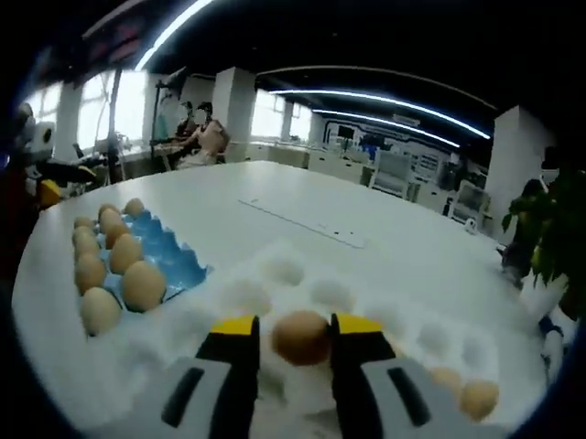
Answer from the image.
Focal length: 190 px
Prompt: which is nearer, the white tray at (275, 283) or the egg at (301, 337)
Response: the egg

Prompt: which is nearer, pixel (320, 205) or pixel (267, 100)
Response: pixel (320, 205)

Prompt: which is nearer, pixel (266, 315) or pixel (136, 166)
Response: pixel (266, 315)

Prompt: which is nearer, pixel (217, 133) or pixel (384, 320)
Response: pixel (384, 320)

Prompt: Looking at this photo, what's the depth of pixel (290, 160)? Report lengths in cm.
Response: about 329.7 centimeters

